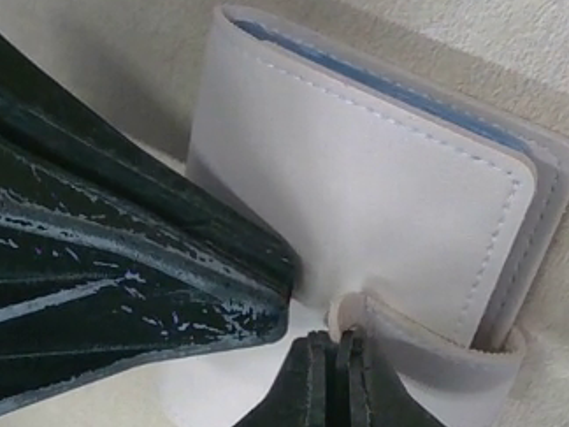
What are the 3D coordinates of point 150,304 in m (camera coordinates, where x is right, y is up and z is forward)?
(-0.024, -0.017, 0.143)

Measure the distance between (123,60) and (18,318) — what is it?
0.07 meters

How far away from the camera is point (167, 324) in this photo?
14.7 centimetres

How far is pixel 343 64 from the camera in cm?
15.0

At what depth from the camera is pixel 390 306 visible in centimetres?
15.1

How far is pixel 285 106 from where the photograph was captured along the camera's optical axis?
14.8 cm

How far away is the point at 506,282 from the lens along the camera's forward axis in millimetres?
144

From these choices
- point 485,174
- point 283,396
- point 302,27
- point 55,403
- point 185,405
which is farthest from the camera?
point 55,403

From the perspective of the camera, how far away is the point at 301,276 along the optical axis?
0.525 ft

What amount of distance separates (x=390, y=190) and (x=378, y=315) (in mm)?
26

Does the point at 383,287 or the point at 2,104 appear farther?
the point at 383,287

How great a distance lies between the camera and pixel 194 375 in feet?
0.64

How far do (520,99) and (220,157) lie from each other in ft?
0.21

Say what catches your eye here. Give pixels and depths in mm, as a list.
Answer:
- holder (367, 178): 144 mm

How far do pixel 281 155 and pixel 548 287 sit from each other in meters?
0.06

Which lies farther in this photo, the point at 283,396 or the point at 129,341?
the point at 129,341

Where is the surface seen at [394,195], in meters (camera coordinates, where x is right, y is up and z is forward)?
(0.021, 0.003, 0.142)

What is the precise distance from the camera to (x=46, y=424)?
0.879ft
